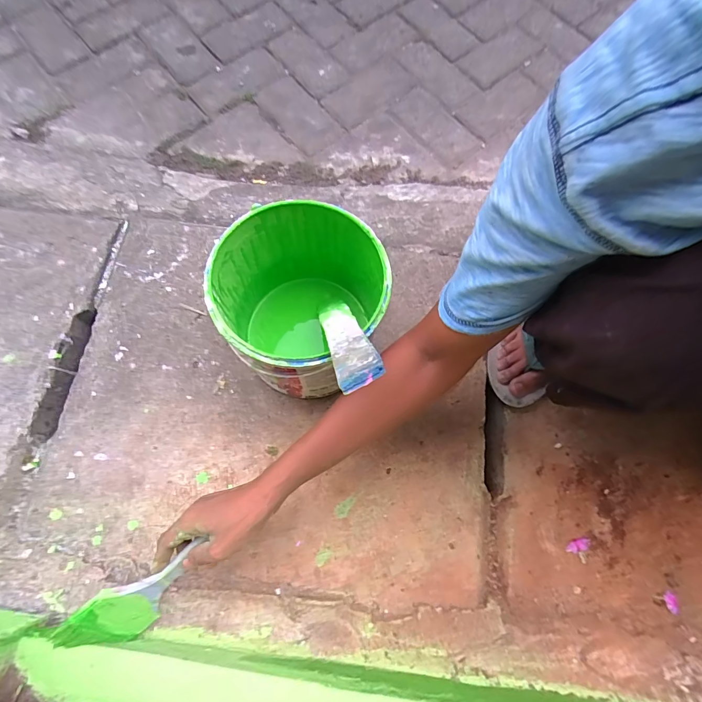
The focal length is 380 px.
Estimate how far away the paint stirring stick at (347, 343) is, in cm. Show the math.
Edges: (337, 302), (365, 386)
Real span ≈ 8.3 cm
Span in pixels = √((365 − 337)² + (386 − 302)²) = 89 px
Distance = focal length × real span / span in pixels = 380 × 8.3 / 89 = 35.4 cm
